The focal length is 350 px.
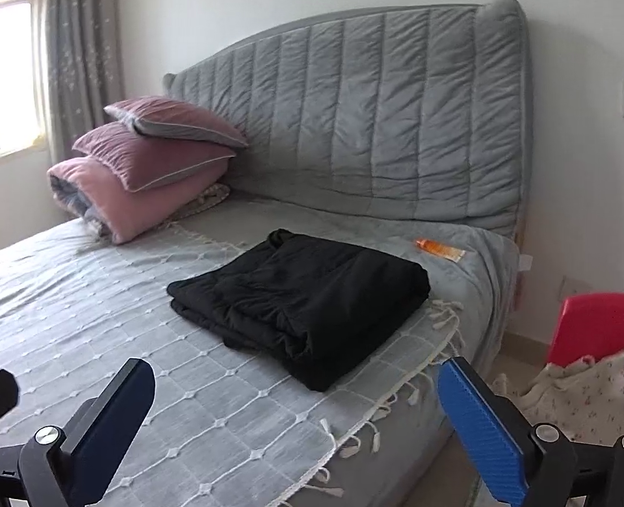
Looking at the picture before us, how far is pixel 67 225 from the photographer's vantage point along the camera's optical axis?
142.7 cm

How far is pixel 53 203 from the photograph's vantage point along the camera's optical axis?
87.07 inches

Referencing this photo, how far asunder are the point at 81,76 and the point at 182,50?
1.093 metres

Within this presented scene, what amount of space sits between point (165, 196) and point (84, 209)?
417mm

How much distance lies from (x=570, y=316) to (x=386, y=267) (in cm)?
35.8

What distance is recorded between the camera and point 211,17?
144.1cm

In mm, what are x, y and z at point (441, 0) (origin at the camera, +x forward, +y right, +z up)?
(813, 407, 777)

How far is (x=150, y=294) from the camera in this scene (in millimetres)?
770

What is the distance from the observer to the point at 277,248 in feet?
2.593

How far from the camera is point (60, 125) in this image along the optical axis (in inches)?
78.51

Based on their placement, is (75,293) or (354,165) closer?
(75,293)

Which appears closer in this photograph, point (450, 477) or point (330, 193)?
point (450, 477)

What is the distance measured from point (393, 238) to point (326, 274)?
15.38 inches

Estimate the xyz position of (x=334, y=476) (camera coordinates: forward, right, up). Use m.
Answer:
(0.358, 0.030, -0.267)

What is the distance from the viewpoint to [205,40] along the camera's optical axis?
60.13 inches

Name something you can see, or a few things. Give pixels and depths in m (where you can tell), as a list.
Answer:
- black garment (301, 298): 0.552 m
- rolled quilt (127, 211): 1.062 m
- grey padded headboard (381, 118): 0.975 m
- orange tube (437, 250): 0.861 m
- red chair (617, 326)

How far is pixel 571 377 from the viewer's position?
490 mm

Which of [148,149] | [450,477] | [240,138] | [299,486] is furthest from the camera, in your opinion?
[240,138]
